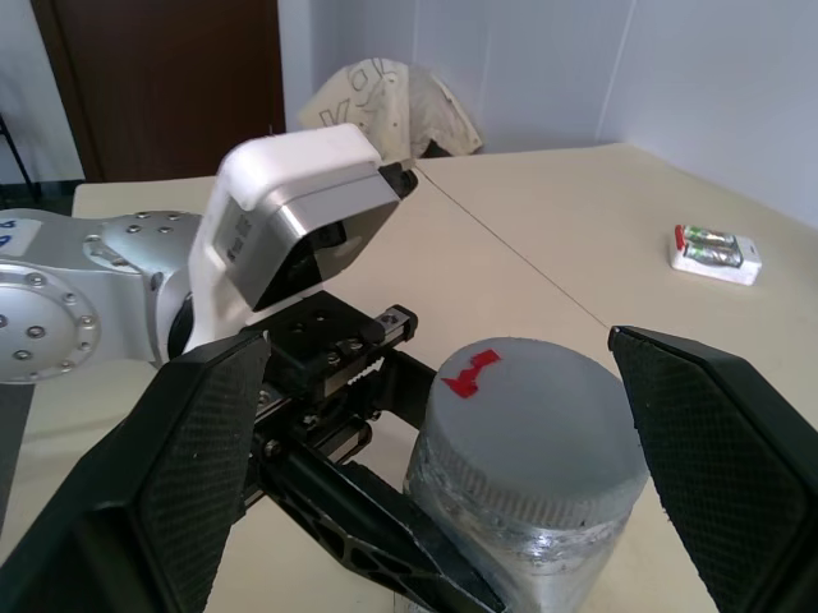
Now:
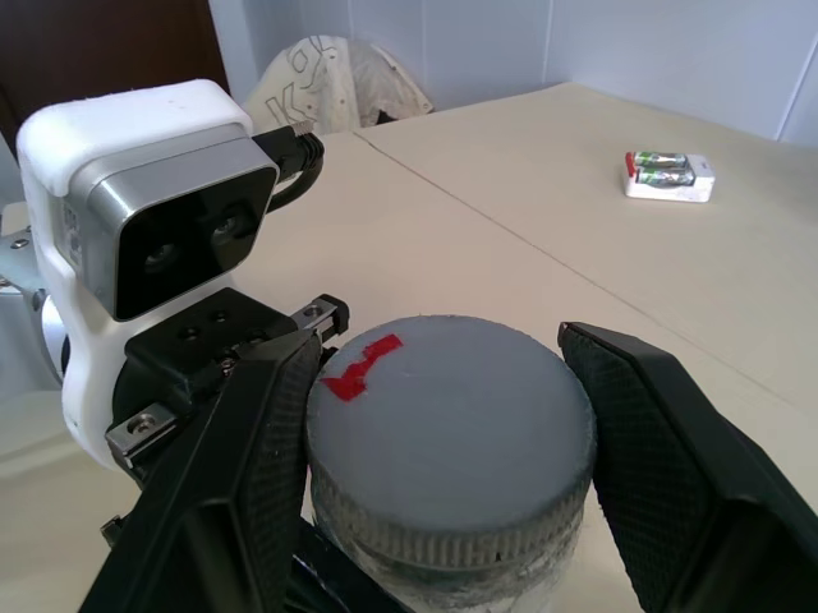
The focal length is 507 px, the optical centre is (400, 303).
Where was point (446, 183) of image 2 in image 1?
[497, 228]
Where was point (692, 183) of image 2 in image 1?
[738, 265]
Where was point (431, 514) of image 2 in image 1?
moved
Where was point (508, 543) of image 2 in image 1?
on the gripper
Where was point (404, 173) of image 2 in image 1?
[457, 211]
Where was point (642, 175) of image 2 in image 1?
[690, 250]
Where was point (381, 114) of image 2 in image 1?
[431, 143]
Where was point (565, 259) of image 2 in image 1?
[609, 324]
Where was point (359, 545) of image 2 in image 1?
on the gripper
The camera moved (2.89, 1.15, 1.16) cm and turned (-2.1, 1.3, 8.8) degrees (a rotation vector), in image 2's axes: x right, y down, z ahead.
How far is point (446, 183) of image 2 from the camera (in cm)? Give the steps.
In image 1: (497, 228)
Lens distortion: small
With the camera's turn undone = (497, 228) rotated by (2.1, -1.3, -8.8) degrees = (472, 196)
Disparity in x = 472 − 446 = 26 px
Pixels from centre = 472 − 400 = 72 px
Depth = (focal length × move right − pixels from centre × move ahead) ÷ disparity = (507 × 2.89 − 72 × 1.16) ÷ 26 = (1465.23 − 83.52) ÷ 26 = 1381.71 ÷ 26 = 53.1 cm
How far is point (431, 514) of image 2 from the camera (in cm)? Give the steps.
In image 1: it moved, so can't triangulate
Estimated depth ≈ 7.0 cm
